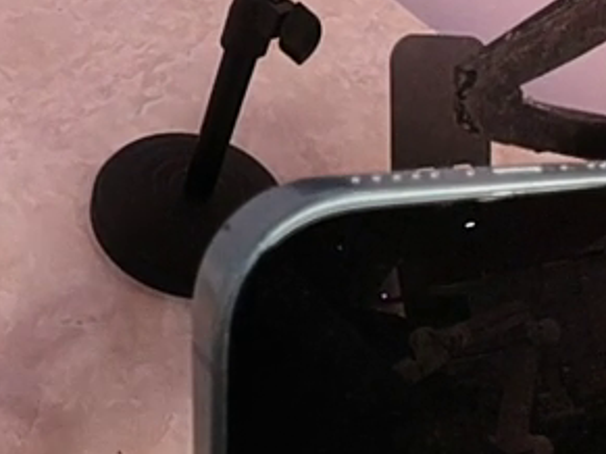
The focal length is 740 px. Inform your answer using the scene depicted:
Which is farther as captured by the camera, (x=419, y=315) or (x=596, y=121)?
(x=596, y=121)

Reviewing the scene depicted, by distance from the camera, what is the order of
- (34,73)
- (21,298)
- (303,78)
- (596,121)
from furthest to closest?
(303,78) > (34,73) > (21,298) > (596,121)

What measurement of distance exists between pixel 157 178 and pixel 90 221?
0.046m

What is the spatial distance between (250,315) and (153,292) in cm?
31.3

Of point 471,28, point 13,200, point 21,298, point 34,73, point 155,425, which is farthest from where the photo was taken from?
point 471,28

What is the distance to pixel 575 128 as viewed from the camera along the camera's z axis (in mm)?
163

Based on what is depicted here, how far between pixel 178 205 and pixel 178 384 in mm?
104

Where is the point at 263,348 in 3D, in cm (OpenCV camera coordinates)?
(-0.4, 1.1, 6.6)

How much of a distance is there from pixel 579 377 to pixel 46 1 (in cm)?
51.5

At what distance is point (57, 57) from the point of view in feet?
1.537

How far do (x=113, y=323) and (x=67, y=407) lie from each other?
0.052 meters

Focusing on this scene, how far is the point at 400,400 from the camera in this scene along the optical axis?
0.243 feet

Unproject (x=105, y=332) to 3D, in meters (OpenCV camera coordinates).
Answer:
(-0.095, 0.051, 0.343)

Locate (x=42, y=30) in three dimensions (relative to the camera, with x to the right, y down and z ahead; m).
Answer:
(-0.183, -0.138, 0.484)

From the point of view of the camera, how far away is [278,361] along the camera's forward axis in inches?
2.65

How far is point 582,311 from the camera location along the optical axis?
8.1 cm

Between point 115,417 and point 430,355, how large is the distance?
0.270 meters

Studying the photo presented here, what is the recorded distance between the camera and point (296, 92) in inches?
20.65

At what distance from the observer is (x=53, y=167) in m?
0.402

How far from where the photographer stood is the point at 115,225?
37.9 cm

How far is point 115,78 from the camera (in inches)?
18.64

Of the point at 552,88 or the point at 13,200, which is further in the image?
the point at 552,88
